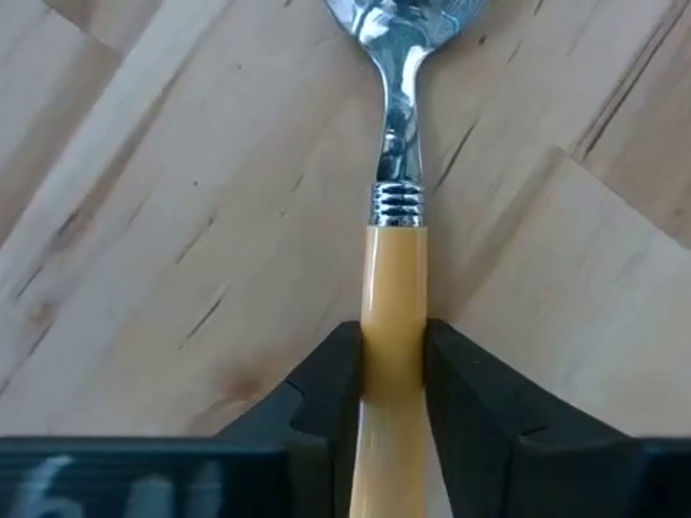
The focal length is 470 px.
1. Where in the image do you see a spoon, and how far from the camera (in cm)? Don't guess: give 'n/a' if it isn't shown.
column 395, row 216, 9.8 centimetres
